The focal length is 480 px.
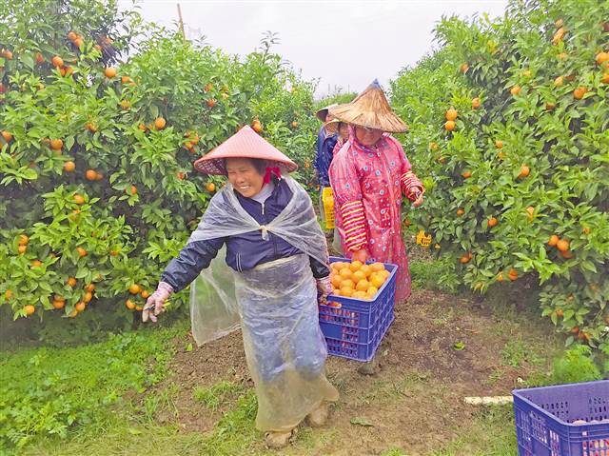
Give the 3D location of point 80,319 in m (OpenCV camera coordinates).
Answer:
(-1.97, 0.80, 4.18)

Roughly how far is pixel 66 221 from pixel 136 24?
2040mm

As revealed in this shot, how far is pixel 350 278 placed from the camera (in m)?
3.04

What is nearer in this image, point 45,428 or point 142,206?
point 45,428

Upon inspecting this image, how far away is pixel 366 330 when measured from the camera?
8.78 ft

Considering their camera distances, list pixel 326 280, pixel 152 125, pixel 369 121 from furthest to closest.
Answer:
pixel 152 125, pixel 369 121, pixel 326 280

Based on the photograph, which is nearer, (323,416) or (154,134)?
(323,416)

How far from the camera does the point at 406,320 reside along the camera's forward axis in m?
4.18

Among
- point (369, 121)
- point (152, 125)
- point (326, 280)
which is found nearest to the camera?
point (326, 280)

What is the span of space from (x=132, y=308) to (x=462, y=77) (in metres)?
3.63

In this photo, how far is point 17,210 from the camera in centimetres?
386

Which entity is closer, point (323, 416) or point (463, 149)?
point (323, 416)

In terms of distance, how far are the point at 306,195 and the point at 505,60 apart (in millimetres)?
2464

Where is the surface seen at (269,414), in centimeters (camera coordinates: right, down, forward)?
(-20, 108, 275)

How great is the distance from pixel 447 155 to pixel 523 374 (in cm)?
184

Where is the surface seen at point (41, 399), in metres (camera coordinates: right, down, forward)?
(-1.82, 1.18, 3.28)

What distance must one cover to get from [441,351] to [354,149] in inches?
67.2

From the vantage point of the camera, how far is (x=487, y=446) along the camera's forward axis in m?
2.77

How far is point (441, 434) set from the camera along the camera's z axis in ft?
9.46

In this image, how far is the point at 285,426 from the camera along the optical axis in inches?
110

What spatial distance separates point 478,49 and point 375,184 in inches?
66.1

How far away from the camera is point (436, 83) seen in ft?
17.2

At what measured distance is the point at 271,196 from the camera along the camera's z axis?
261 centimetres
